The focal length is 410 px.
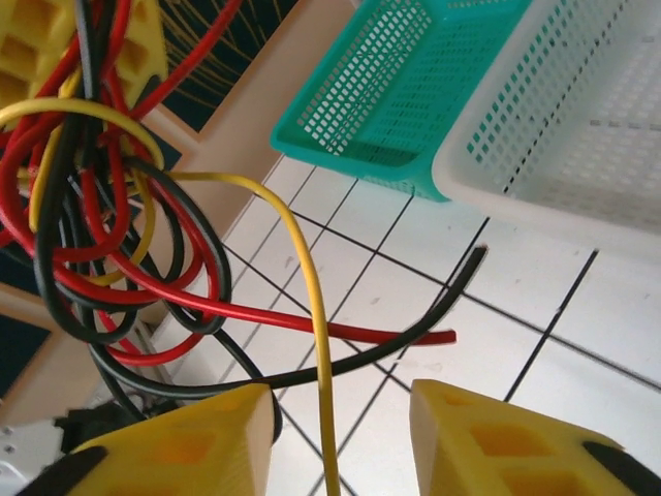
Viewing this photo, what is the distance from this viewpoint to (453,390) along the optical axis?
8.3cm

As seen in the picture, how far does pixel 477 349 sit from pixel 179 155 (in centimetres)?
55.0

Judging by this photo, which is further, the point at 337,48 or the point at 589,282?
the point at 337,48

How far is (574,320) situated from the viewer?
1.018ft

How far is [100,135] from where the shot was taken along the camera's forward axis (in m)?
0.113

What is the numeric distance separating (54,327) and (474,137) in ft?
2.196

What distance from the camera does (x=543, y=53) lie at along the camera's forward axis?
0.351 metres

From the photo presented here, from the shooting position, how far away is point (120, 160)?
11.5 centimetres

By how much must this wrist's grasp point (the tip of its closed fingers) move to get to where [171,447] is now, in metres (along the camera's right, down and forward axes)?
(-0.029, -0.001, -0.023)

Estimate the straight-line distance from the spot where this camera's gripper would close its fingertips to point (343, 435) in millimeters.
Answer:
319

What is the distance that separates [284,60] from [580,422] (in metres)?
0.684

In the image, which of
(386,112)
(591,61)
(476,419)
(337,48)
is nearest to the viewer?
(476,419)

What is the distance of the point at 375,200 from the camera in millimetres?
505

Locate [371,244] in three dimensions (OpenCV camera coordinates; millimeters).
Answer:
(48, -9, 475)

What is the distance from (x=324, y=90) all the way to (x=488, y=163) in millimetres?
274

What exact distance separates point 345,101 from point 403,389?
382 mm

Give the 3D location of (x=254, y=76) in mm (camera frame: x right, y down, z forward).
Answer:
(-130, -302, 700)

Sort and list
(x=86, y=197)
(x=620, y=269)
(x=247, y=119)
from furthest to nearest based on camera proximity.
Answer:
(x=247, y=119)
(x=620, y=269)
(x=86, y=197)

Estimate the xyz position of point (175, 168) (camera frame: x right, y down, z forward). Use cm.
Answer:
(-25.6, -13.8, 67.2)

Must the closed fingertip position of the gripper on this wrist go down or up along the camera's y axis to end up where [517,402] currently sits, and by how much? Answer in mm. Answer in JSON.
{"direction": "down", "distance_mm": 80}

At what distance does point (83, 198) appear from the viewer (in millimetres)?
107

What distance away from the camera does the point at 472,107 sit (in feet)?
1.092

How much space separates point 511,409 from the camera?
7.3 centimetres

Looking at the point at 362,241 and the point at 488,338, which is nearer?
the point at 488,338

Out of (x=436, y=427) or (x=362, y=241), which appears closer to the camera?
(x=436, y=427)

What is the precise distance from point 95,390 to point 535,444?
0.793 meters

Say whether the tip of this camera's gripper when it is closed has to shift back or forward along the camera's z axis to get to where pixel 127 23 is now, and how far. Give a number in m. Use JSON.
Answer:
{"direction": "forward", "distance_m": 0.021}
